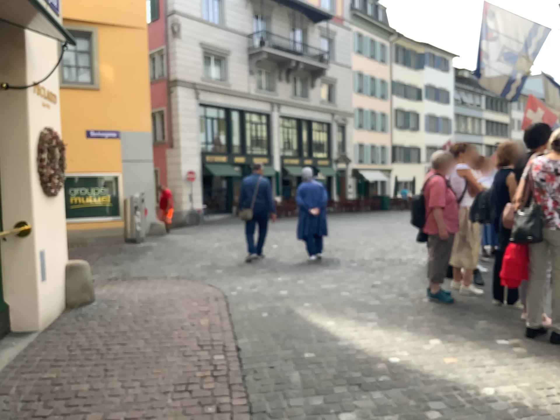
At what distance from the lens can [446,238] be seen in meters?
4.82

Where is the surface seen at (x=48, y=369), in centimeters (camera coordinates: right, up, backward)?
(-167, -117, -346)

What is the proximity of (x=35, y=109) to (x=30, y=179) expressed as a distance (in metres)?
0.65

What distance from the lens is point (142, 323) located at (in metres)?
4.53

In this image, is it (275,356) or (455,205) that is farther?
(455,205)

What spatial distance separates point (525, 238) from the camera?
3699mm

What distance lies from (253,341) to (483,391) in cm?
183

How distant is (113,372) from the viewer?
3391 millimetres

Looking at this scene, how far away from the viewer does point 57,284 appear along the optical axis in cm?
472

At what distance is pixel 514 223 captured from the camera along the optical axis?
374 cm

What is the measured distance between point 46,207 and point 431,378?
12.0ft

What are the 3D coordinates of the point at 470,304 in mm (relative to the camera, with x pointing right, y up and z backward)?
(1945, -936, -4703)

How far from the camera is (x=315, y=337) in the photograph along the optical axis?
156 inches

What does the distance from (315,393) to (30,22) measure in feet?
11.4

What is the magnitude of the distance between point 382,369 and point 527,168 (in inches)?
78.3

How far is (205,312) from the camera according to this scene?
4.91m

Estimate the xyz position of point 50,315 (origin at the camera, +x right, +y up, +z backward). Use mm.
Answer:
(-2163, -1007, -4531)

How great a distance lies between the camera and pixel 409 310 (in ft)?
15.0

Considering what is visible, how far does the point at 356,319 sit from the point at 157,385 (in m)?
1.97
